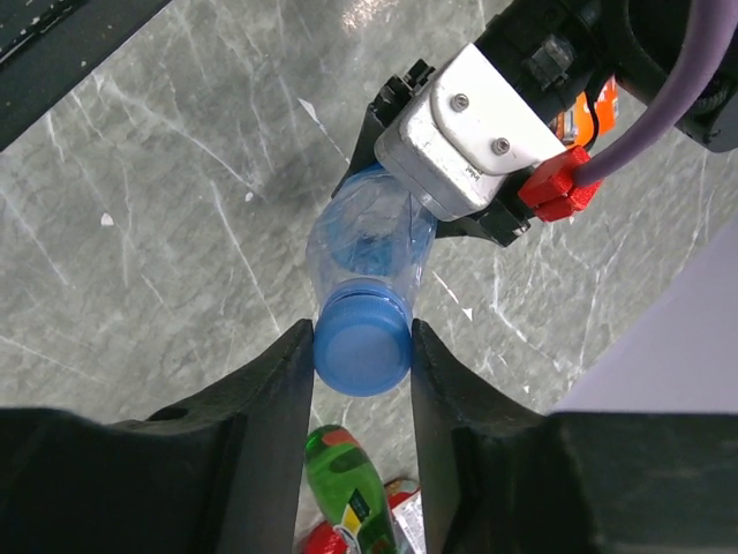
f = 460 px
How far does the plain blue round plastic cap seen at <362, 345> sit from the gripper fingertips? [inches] Approximately 0.5 in.
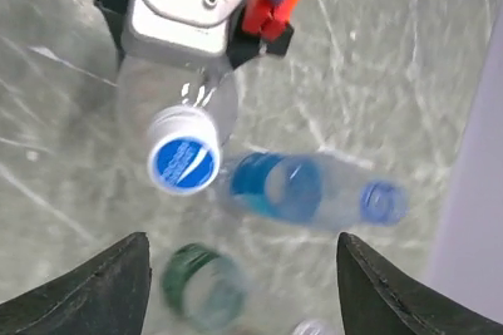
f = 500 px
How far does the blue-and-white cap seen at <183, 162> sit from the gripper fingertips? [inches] Approximately 2.5 in.
